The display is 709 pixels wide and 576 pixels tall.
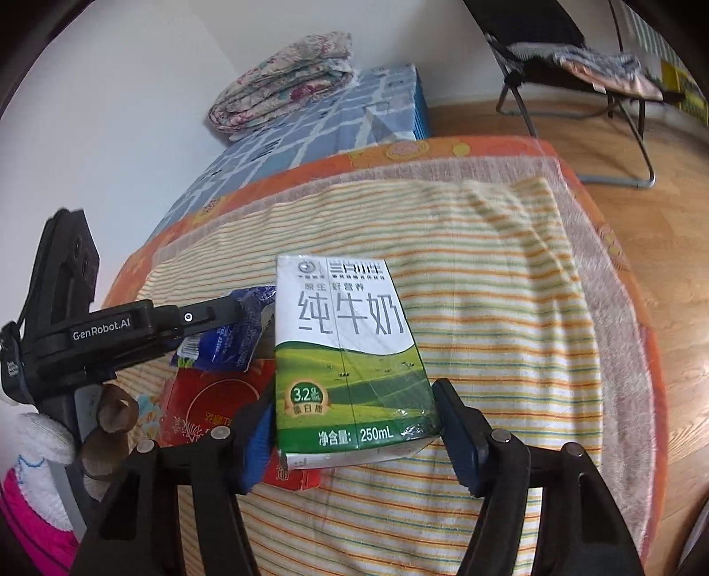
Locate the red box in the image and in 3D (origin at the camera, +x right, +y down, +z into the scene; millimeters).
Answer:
[208, 408], at (-101, 68, 156)

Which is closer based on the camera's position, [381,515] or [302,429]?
[302,429]

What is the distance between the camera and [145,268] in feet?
1.638

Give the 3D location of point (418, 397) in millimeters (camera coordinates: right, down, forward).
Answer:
(24, 35, 102)

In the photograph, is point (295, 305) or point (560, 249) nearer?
point (295, 305)

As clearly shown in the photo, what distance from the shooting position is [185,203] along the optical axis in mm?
754

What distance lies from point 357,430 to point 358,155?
0.385 metres

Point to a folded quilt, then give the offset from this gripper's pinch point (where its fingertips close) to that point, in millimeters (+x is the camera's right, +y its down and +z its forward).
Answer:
[284, 80], offset (-322, -1031, 719)

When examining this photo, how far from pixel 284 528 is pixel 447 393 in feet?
0.429

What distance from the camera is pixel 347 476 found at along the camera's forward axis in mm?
132

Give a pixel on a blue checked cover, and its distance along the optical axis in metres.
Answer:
(310, 129), 0.626 metres

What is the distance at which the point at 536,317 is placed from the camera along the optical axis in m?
0.141

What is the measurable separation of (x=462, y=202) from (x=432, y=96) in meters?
1.507

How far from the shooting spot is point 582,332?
0.123 metres

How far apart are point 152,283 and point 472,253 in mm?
465

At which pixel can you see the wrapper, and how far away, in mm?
[235, 337], 176 mm

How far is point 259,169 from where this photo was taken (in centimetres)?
57.3

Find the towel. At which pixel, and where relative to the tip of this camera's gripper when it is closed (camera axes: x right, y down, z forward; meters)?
(510,310), offset (0.092, -0.035, 0.020)

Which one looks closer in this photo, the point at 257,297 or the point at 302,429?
the point at 302,429

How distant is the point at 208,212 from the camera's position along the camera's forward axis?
47.2cm

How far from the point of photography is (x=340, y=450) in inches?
3.35

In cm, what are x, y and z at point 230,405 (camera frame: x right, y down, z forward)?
(-8.1, 6.2, 15.2)
